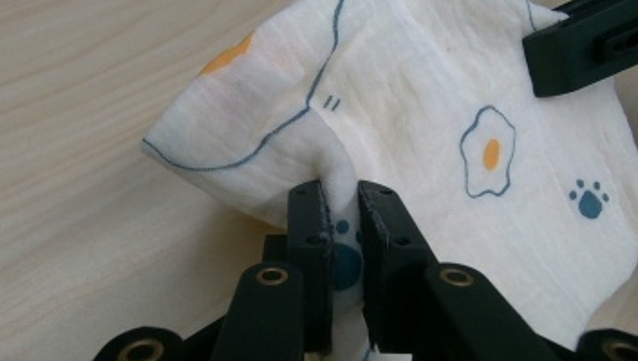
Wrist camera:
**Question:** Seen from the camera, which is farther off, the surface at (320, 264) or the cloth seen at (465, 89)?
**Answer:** the cloth seen at (465, 89)

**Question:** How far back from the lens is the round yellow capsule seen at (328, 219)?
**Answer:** I don't see the round yellow capsule anywhere in the frame.

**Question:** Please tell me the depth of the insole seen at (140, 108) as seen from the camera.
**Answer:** I can't find the insole in this picture.

